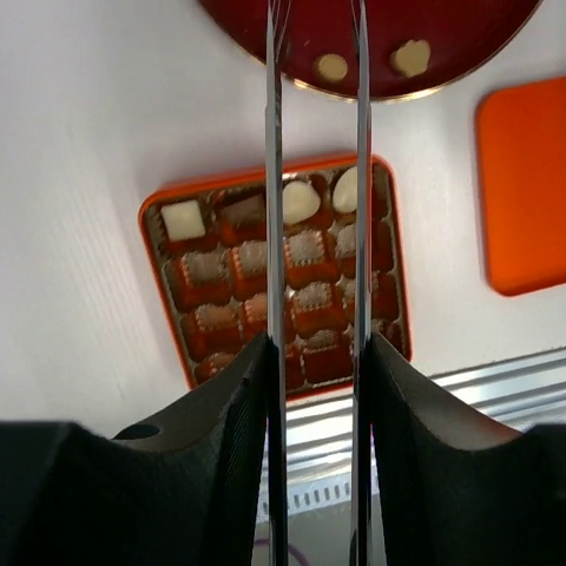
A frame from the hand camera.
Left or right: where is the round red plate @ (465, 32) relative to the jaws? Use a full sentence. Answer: With respect to the fingers, the round red plate is located on the right.
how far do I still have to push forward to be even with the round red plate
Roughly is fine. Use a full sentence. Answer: The remaining forward travel before the fingers are even with the round red plate is 30 cm.
